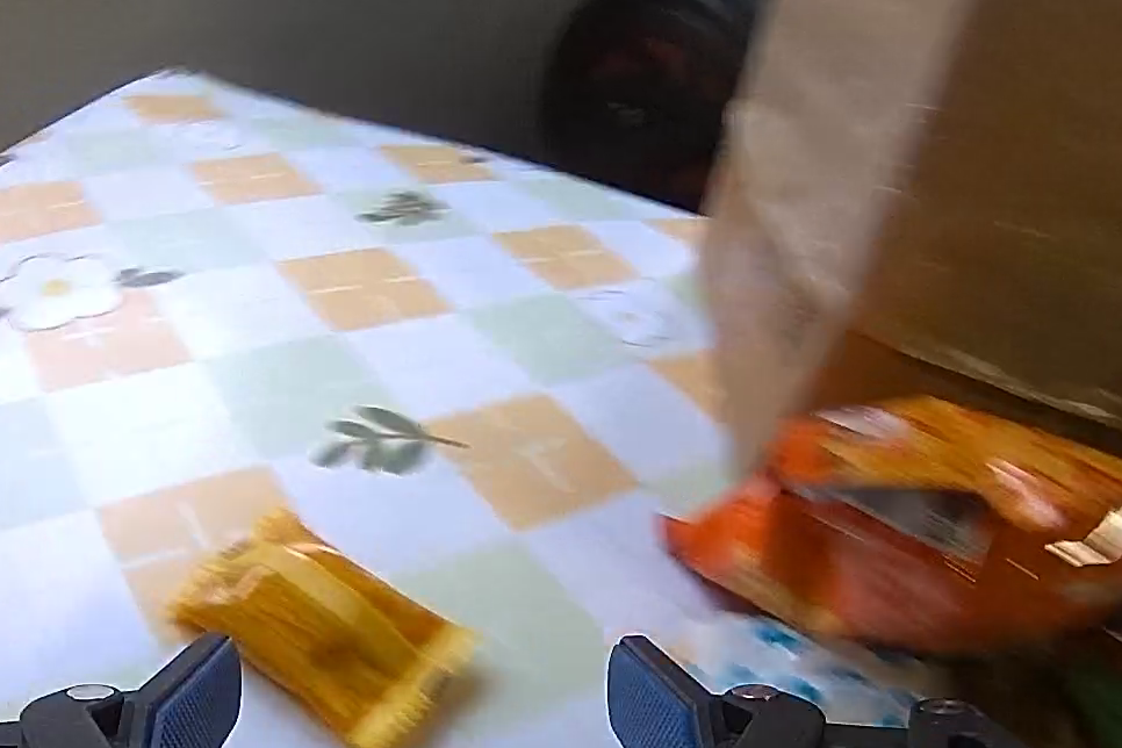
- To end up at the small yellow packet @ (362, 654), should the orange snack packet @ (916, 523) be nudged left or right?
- Left
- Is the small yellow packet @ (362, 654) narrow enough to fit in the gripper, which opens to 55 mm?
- Yes
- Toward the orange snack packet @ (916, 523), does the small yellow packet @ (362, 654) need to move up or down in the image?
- Up
